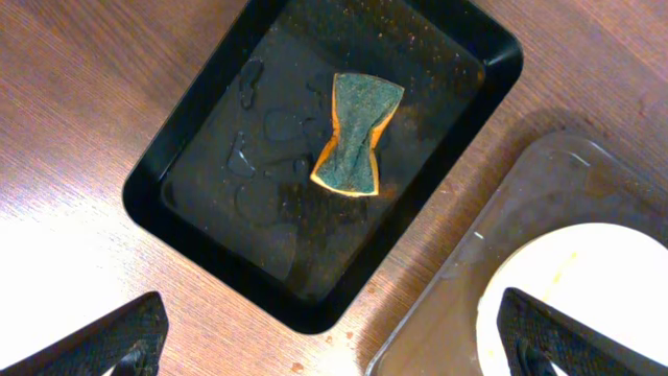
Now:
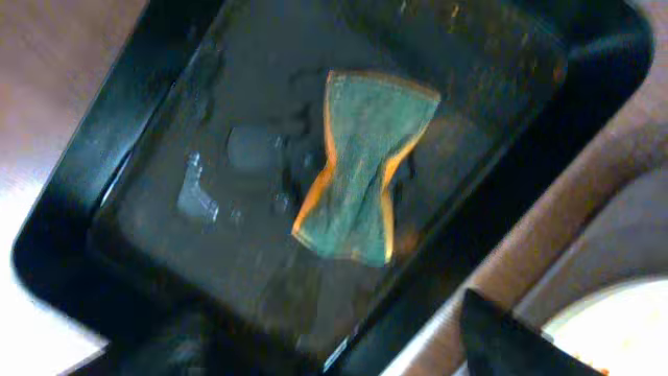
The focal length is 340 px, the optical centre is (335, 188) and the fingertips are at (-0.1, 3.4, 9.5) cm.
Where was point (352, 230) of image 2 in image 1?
[351, 173]
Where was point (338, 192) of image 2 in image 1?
[341, 148]
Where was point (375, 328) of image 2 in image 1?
[367, 253]
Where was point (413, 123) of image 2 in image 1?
[388, 104]
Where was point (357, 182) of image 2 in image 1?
[354, 141]
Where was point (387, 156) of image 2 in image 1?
[373, 124]
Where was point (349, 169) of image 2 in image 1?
[348, 133]
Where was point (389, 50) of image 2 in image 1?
[372, 61]
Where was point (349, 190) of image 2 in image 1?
[348, 147]
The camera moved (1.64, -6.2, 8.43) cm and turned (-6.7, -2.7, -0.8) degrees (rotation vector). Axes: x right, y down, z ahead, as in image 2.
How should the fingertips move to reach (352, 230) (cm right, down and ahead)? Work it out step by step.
Match in image 1: (351, 173)
Lens distortion: small
With the camera's turn undone = (351, 173) rotated by (6.7, 2.7, 0.8) degrees = (368, 133)
Parallax in y = 133 − 230 = -97 px
Pixels from centre = 133 − 188 = -55 px
Depth = (focal length × move down − pixels from centre × move ahead) ÷ parallax = (340 × (-6.2) − (-55) × 8.43) ÷ (-97) = (-2108 − (-463.65)) ÷ (-97) = -1644.35 ÷ (-97) = 17.0 cm
Right of the camera = (x − centre x) × depth ÷ focal length = (352 − 335) × 17.0 ÷ 340 = 0.8 cm
Down from the camera = (y − centre y) × depth ÷ focal length = (230 − 188) × 17.0 ÷ 340 = 2.1 cm
From the fingertips = (right, down, depth) − fingertips = (0.8, 2.1, 17.0) − (-0.1, 3.4, 9.5) = (0.9, -1.3, 7.5) cm
Would the fingertips close on that exact spot? no
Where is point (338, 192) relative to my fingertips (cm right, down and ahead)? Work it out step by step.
Match in image 1: (341, 148)
Lens distortion: small
With the camera's turn undone = (341, 148) rotated by (6.7, 2.7, 0.8) degrees = (358, 107)
Parallax in y = 107 − 192 = -85 px
Pixels from centre = 107 − 188 = -81 px
Depth = (focal length × move down − pixels from centre × move ahead) ÷ parallax = (340 × (-6.2) − (-81) × 8.43) ÷ (-85) = (-2108 − (-682.83)) ÷ (-85) = -1425.17 ÷ (-85) = 16.8 cm
Right of the camera = (x − centre x) × depth ÷ focal length = (338 − 335) × 16.8 ÷ 340 = 0.1 cm
Down from the camera = (y − centre y) × depth ÷ focal length = (192 − 188) × 16.8 ÷ 340 = 0.2 cm
From the fingertips = (right, down, depth) − fingertips = (0.1, 0.2, 16.8) − (-0.1, 3.4, 9.5) = (0.2, -3.2, 7.3) cm
Would the fingertips close on that exact spot? no
